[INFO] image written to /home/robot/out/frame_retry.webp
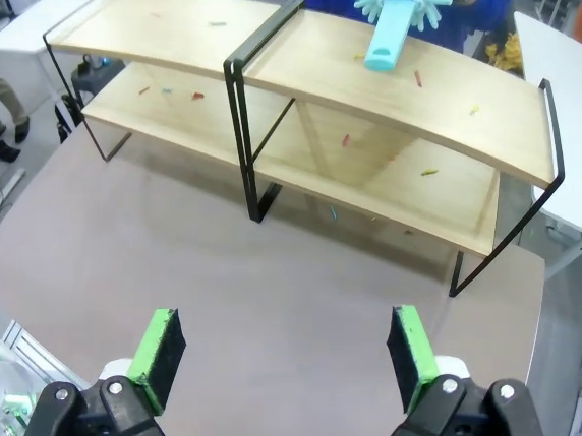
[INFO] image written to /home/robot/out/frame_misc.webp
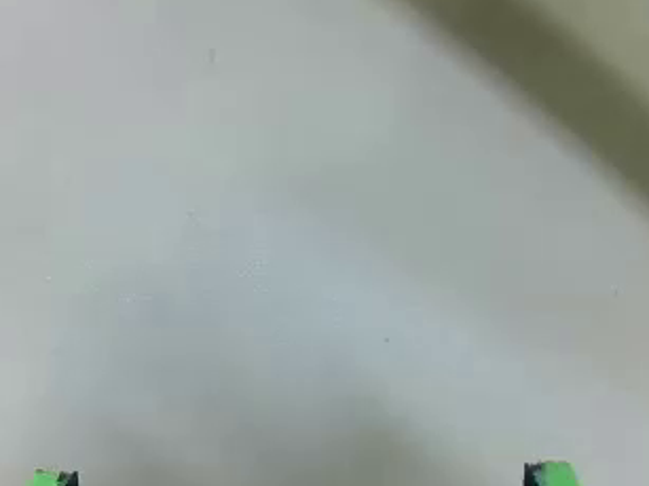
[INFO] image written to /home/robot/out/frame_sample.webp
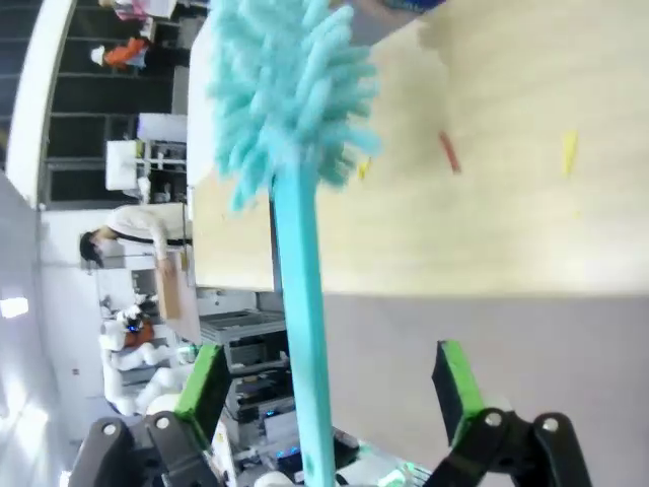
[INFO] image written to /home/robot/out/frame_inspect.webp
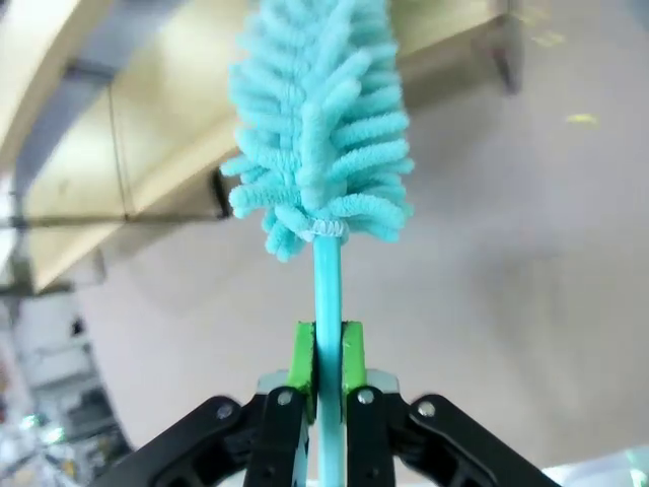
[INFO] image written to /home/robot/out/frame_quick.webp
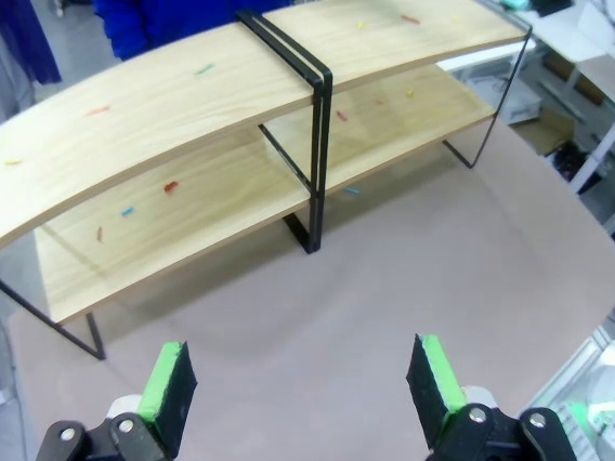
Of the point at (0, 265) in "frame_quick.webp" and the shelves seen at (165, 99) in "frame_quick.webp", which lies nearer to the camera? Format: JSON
{"answer": "shelves seen at (165, 99) in \"frame_quick.webp\""}
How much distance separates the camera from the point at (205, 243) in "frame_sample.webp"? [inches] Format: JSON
{"answer_in": 25.9}
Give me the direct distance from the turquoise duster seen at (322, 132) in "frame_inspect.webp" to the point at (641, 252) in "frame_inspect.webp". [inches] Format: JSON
{"answer_in": 14.2}
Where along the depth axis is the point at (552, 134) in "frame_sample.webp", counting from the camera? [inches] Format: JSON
{"answer_in": 6.4}
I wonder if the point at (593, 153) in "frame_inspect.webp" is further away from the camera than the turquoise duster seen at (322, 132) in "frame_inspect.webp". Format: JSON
{"answer": true}
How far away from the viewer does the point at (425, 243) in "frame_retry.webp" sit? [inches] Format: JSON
{"answer_in": 26.9}
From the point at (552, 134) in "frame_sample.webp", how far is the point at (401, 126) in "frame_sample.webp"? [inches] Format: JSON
{"answer_in": 4.5}
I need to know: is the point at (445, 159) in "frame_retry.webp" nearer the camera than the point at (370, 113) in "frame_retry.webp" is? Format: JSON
{"answer": false}
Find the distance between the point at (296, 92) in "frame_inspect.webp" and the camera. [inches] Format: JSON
{"answer_in": 4.9}
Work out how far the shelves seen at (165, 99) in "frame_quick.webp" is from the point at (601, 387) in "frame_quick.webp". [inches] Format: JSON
{"answer_in": 37.5}
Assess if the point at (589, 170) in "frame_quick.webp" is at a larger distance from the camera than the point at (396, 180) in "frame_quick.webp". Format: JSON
{"answer": true}
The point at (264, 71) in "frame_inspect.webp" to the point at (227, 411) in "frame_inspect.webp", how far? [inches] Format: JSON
{"answer_in": 4.7}
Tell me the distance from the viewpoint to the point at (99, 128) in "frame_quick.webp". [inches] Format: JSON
{"answer_in": 14.5}
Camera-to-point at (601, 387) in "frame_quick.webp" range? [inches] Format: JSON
{"answer_in": 24.8}
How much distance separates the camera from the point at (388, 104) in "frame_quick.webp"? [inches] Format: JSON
{"answer_in": 25.8}
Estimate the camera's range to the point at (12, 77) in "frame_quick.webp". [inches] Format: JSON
{"answer_in": 76.8}
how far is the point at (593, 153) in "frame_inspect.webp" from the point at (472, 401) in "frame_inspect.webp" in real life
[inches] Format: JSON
{"answer_in": 11.8}
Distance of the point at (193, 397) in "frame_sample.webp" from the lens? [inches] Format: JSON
{"answer_in": 4.3}
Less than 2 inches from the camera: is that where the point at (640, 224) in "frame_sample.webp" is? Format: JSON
{"answer": false}
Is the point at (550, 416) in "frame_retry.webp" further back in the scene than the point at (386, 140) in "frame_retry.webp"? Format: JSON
{"answer": true}
